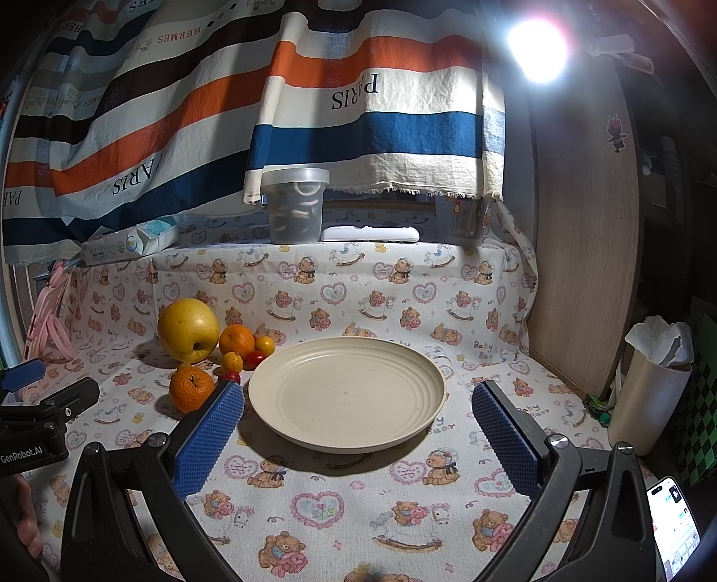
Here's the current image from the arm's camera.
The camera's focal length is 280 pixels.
1. point (556, 125) further than 0.13 metres from cam
Yep.
2. How far away from the viewer does point (322, 455) sit? Use metres. Number only.
0.196
3. Tell me how far into the scene point (438, 104) sits, measured from the camera. Use metres. Number only.
0.285
4. What's the z-distance of point (280, 451) from the camera? Use metres. Number only.
0.197
